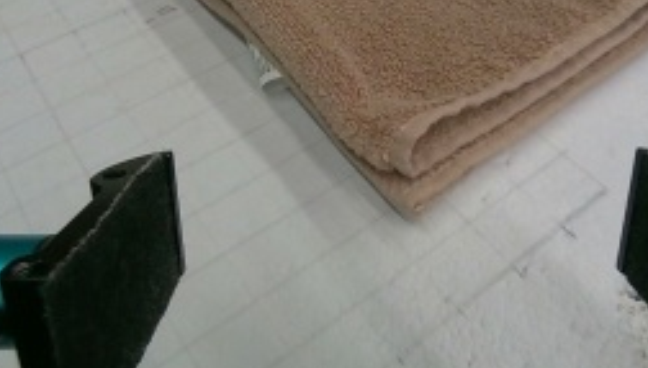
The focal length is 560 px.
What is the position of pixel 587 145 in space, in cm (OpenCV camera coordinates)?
(9.6, -1.4, 20.0)

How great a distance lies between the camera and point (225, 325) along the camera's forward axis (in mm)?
166

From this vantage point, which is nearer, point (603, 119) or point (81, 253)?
point (81, 253)

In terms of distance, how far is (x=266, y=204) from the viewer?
0.190m

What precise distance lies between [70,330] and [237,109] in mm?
154

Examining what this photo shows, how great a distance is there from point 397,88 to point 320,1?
0.175 feet

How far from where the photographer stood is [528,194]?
0.189 meters

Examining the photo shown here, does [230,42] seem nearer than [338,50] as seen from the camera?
No

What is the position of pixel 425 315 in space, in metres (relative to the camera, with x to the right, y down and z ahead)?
(0.030, 0.039, 0.166)

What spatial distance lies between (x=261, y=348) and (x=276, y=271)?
0.080ft

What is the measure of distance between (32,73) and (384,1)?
14.7 centimetres

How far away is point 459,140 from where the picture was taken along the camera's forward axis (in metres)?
0.183

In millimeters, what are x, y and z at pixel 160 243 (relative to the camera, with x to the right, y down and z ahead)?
(-27, 10, 94)

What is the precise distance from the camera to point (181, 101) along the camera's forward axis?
8.63 inches

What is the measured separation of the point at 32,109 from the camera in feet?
0.721

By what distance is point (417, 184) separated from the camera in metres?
0.180

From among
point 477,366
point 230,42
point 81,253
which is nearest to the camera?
point 81,253

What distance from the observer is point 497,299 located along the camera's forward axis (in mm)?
167

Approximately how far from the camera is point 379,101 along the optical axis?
0.598 ft

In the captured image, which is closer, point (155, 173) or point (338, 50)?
point (155, 173)

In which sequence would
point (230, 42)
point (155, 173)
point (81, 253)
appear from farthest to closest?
point (230, 42)
point (155, 173)
point (81, 253)

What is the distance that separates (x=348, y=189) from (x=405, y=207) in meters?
0.023

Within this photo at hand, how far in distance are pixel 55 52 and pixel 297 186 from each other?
128 millimetres
